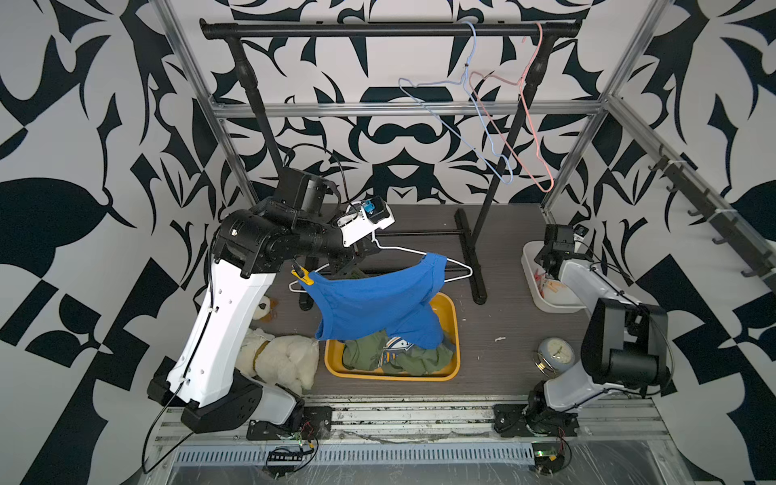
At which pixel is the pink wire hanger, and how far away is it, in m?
(542, 161), 1.134 m
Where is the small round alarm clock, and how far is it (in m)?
(553, 354), 0.819 m
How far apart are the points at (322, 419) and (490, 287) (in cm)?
61.9
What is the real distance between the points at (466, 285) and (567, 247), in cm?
36.0
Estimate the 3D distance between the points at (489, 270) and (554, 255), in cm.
33.4
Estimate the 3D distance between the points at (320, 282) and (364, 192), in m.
0.662
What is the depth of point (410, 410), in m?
0.786
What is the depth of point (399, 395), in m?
0.801
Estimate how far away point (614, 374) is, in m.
0.465
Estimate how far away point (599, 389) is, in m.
0.522
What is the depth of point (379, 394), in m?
0.802
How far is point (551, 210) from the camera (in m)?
1.266
